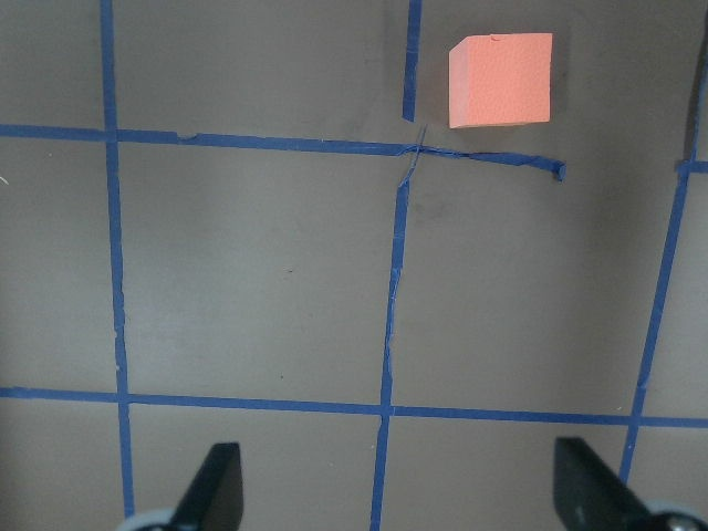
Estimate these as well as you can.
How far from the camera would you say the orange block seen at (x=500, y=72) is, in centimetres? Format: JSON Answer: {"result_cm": 35.4}
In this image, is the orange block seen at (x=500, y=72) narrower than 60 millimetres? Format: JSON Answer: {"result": false}
